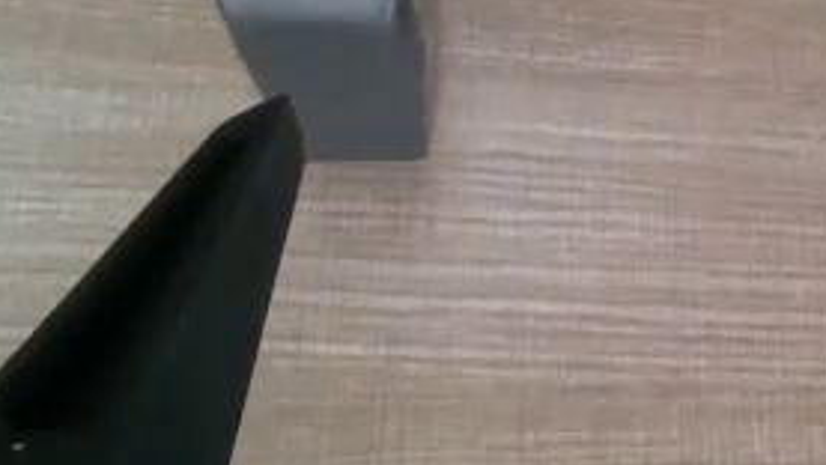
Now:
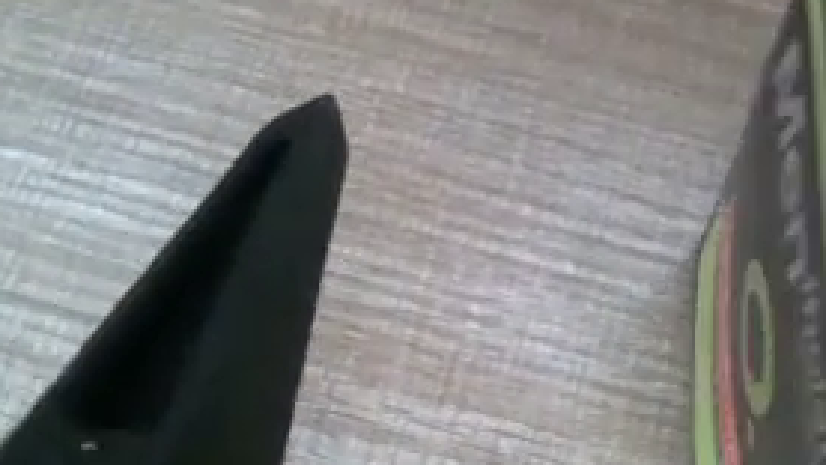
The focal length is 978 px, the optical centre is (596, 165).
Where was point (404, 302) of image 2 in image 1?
[121, 12]
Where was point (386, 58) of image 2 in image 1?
out of view
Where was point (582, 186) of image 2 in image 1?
out of view
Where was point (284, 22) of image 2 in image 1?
out of view
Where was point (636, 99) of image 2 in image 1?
out of view
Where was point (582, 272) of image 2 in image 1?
out of view
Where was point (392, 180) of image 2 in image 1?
out of view
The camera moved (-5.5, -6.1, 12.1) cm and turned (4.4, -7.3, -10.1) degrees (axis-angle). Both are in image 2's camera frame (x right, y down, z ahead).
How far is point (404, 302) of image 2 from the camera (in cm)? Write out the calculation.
In image 1: (121, 12)
Lens distortion: small
With the camera's turn undone = (121, 12) rotated by (-4.4, 7.3, 10.1) degrees = (296, 28)
Parallax in y = 28 - 302 = -274 px
Pixels from centre = 28 - 165 = -137 px
Depth = (focal length · move down - pixels from centre · move ahead) / parallax = (978 · (-6.1) - (-137) · 12.1) / (-274) = (-5965.8 - (-1657.7)) / (-274) = -4308.1 / (-274) = 15.7 cm
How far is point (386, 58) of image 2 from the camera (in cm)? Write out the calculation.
In image 1: out of view, so can't triangulate
Estimated depth ≈ 17.1 cm
